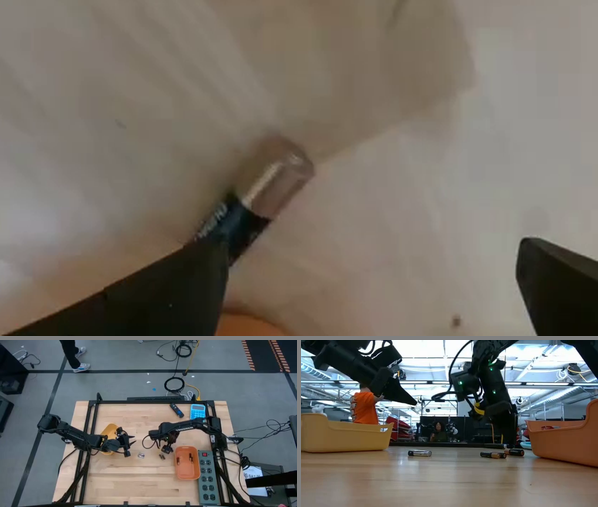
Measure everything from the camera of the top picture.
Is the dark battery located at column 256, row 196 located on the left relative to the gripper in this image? yes
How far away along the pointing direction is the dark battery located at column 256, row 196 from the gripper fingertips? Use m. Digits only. 0.012
